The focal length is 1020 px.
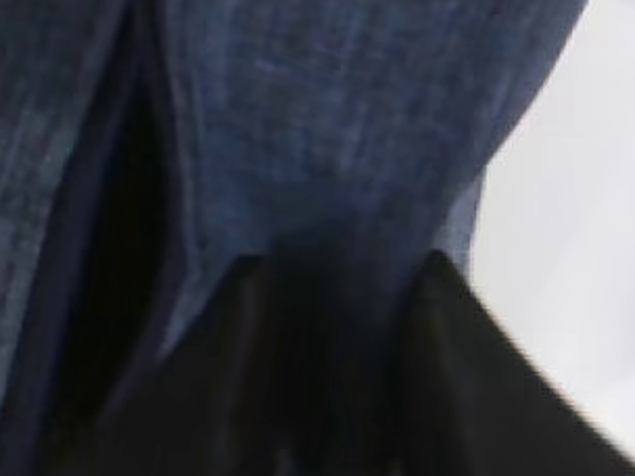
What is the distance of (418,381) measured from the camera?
0.105 meters

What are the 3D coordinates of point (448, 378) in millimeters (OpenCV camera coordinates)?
(12, 12, 93)

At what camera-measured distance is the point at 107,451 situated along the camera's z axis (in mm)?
81

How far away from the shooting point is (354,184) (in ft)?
0.415

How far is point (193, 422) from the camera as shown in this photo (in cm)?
8.5

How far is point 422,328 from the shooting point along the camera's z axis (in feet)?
0.338

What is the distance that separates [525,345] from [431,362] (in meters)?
0.230

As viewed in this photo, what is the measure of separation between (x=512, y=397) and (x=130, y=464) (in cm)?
3.1

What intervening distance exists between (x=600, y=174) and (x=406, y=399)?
220 mm

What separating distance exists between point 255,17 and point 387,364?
46mm

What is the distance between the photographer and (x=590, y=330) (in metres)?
0.319

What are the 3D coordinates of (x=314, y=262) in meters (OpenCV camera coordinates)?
(0.000, 0.003, 0.128)

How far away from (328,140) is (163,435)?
0.053 metres

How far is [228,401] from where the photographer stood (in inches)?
3.50

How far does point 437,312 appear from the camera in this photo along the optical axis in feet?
0.336

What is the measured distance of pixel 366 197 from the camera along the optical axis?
0.415 ft

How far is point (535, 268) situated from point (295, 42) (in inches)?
8.20

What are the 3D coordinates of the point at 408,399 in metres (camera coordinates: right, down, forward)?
(0.010, 0.017, 0.114)
